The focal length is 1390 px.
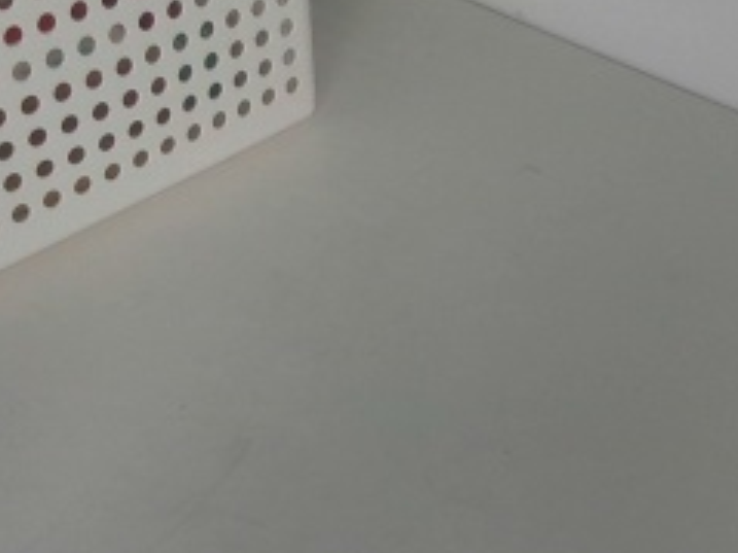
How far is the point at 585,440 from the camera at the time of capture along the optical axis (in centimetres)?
54.4

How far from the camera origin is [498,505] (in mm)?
518

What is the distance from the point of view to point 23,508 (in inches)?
20.95

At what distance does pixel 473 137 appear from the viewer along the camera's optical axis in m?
0.739

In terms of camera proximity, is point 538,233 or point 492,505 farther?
point 538,233

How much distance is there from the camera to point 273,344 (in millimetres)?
604

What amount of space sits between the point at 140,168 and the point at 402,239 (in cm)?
12.4

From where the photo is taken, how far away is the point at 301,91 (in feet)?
2.440

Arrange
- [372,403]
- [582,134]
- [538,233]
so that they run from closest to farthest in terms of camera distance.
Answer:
[372,403], [538,233], [582,134]

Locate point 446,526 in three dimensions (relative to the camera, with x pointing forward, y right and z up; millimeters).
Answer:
(511, 28, -92)

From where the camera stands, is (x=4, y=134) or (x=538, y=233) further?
(x=538, y=233)

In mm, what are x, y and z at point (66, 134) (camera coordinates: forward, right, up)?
(637, -127, 60)

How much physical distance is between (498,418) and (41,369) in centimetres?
18.7

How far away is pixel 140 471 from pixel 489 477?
0.428 feet

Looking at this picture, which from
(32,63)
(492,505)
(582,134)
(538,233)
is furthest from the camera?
(582,134)

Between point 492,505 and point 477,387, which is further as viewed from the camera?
point 477,387

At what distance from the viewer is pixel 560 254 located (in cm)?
64.8

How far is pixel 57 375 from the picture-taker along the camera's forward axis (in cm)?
59.4

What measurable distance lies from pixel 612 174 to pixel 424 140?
0.336 ft

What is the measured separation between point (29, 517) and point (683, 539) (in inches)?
9.32

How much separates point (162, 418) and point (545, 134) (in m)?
0.274

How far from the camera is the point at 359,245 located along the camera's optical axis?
66.3 cm

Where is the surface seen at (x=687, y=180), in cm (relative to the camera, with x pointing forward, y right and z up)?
(69.3, 15.9, 4.9)
